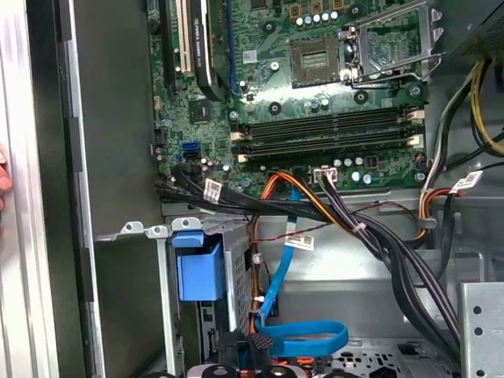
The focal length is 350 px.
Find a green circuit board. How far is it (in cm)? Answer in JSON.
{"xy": [186, 117], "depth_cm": 34.4}
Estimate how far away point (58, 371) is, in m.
0.206
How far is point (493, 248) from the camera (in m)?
0.198
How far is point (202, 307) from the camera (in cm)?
20.5
